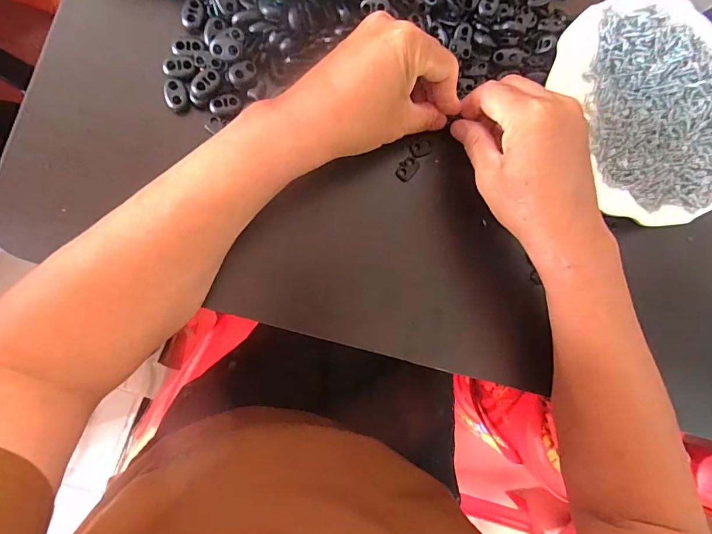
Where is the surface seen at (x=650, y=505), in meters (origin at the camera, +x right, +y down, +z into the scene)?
(0.180, 0.146, 0.259)

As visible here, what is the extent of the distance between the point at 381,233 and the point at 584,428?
20.5 centimetres

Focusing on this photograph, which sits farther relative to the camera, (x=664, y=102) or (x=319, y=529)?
(x=664, y=102)

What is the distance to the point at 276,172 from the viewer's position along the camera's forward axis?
23.6 cm

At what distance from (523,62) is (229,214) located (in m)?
0.261

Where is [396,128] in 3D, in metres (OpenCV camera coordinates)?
(0.025, -0.089, 0.270)

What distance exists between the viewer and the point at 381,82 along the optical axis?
0.799 ft

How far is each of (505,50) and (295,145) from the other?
0.664ft

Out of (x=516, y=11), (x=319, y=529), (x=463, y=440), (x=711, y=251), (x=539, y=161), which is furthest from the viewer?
(x=463, y=440)

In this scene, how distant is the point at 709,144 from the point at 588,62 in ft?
0.381

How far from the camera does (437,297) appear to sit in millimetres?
360

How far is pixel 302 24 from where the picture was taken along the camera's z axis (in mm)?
293

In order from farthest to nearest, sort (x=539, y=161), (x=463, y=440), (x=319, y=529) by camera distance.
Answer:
(x=463, y=440), (x=319, y=529), (x=539, y=161)

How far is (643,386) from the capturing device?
27.1 cm

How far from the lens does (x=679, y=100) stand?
0.343 m

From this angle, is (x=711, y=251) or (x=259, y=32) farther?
(x=711, y=251)

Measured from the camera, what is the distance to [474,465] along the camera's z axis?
3.875 ft

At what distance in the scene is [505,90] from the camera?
0.874 feet

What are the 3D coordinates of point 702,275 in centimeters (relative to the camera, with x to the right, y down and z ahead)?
(33.2, 0.9, 40.5)

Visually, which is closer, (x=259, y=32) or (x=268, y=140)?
(x=268, y=140)

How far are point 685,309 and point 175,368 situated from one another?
0.598 m

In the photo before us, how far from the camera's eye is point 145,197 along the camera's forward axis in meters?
0.229

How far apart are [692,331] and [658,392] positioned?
18.5 cm
